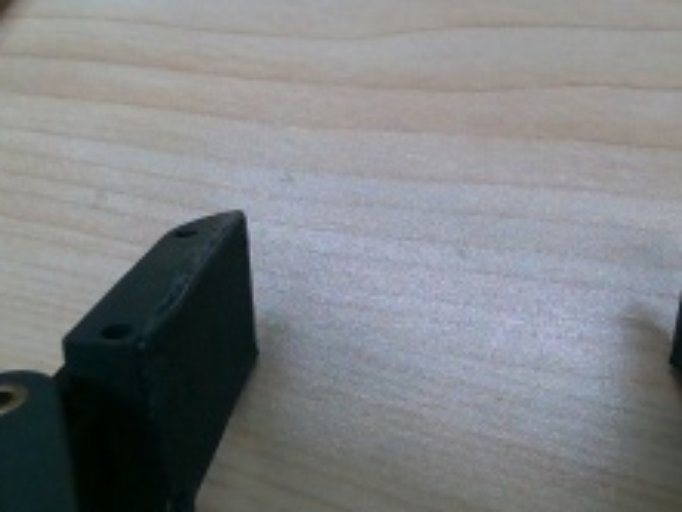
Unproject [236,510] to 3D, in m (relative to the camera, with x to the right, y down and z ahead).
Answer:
(-0.014, 0.036, 0.097)

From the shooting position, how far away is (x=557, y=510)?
0.305ft

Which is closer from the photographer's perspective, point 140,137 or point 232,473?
point 232,473

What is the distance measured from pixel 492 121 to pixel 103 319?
0.269 ft

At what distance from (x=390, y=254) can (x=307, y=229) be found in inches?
0.59

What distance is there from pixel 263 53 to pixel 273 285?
0.05 meters

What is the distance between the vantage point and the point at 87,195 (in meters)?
0.12

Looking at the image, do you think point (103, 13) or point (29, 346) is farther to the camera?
point (103, 13)

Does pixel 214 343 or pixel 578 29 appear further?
pixel 578 29

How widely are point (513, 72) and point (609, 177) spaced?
29 millimetres

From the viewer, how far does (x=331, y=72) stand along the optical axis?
5.16 inches

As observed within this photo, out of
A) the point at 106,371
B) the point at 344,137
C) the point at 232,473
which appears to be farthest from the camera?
the point at 344,137

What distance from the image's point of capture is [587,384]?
0.329 feet

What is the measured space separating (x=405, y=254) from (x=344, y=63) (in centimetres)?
4.4

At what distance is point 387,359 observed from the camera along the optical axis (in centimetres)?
10.5

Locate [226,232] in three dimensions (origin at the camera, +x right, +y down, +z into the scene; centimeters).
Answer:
(-1.4, -0.3, 8.5)

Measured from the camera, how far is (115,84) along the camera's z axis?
134 millimetres

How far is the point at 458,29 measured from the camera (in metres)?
0.13

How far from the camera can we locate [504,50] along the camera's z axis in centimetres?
13.1

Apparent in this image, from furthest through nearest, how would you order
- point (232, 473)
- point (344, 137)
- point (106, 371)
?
point (344, 137), point (232, 473), point (106, 371)

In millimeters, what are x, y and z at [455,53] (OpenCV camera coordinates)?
(23, -40, 131)

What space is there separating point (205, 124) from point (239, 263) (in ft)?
0.16

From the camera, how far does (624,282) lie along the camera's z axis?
10.7 cm
